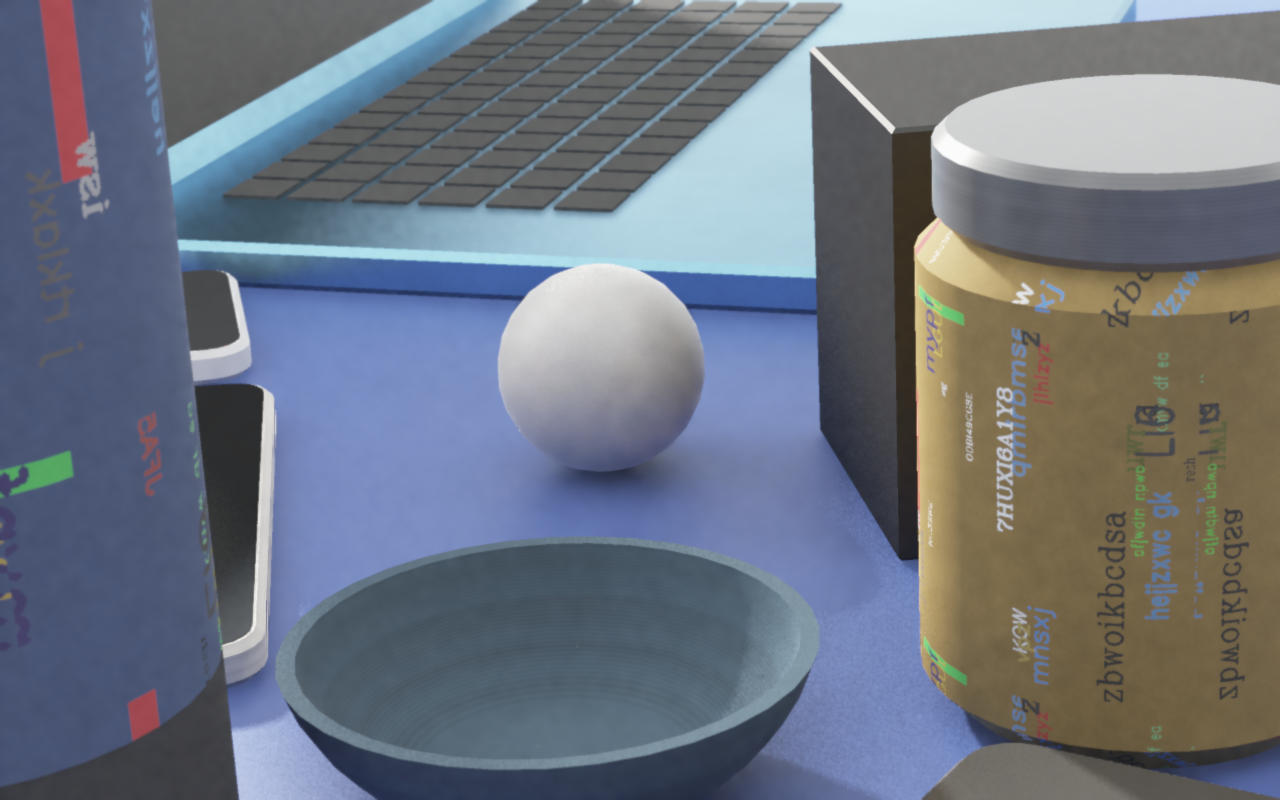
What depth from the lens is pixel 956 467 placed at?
417mm

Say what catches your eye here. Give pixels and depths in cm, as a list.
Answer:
- jar (1104, 417): 39.5 cm
- bowl (550, 671): 44.8 cm

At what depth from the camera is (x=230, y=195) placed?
72.5cm

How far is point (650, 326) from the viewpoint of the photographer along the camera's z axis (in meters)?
0.532

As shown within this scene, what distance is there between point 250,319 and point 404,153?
11.2 cm

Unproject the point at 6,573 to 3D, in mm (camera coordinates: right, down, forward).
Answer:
(-80, 22, 338)

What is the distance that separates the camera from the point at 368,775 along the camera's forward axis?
39.0 centimetres

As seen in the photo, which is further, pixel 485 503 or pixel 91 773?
pixel 485 503

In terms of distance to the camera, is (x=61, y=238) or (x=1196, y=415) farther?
(x=1196, y=415)

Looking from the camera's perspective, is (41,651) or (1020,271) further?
(1020,271)

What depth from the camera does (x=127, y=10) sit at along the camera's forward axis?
1.113 ft

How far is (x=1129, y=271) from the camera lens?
1.285ft

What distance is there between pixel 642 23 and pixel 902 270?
44.4cm

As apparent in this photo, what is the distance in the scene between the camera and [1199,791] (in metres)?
0.395

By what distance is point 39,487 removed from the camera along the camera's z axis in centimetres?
33.8

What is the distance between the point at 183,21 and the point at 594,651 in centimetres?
37.6

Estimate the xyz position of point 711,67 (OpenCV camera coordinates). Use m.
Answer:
(0.023, -0.105, 0.844)

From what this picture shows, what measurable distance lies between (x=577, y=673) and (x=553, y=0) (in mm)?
542
